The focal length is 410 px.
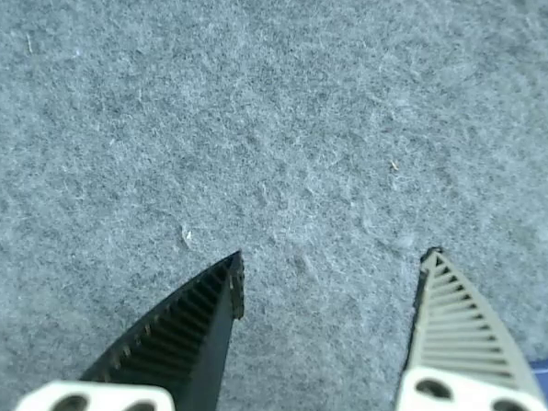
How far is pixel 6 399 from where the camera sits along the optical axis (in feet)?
0.528

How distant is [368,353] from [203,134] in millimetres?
107

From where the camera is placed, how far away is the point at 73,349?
0.528 ft

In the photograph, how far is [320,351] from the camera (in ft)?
0.541

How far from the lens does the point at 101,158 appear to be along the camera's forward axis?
0.514ft

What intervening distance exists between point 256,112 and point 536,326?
13.9cm

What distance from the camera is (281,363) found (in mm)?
164

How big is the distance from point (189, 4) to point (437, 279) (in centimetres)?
12.7

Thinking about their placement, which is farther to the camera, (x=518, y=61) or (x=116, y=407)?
(x=518, y=61)

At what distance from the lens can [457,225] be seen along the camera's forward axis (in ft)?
0.531

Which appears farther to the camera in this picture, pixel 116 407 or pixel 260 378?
pixel 260 378

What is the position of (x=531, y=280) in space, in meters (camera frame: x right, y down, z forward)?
(0.101, 0.030, 0.166)

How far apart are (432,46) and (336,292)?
0.329 ft

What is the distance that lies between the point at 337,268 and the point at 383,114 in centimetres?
6.2

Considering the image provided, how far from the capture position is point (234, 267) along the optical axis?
127 millimetres

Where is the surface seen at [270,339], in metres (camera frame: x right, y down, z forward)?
(-0.001, 0.053, 0.163)

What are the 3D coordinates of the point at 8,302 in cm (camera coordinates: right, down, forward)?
(-10.2, 3.7, 15.9)

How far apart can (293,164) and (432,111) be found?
2.21 inches

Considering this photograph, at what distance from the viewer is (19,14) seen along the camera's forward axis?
0.496 ft

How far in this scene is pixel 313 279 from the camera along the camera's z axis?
0.161 metres
